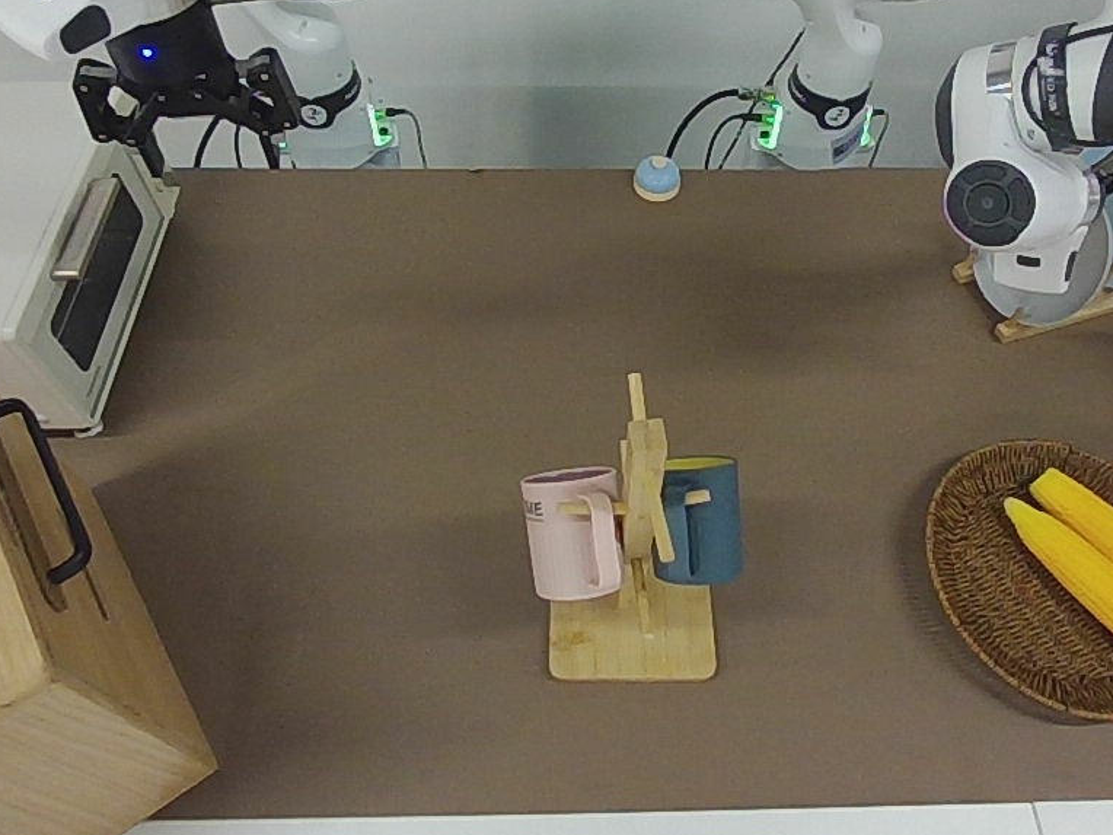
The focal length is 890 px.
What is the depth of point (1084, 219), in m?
0.804
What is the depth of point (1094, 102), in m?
0.691
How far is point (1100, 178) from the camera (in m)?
0.865
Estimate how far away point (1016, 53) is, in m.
0.731
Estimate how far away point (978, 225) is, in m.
0.732
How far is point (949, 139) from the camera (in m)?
0.775
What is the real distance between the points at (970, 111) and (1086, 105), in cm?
8.5
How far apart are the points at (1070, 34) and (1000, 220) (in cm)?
15.6
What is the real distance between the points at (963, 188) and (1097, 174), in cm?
22.8
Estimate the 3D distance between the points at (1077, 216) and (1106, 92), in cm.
13.8
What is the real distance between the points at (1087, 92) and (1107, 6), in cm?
7.3
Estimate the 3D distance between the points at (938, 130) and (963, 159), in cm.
6.2
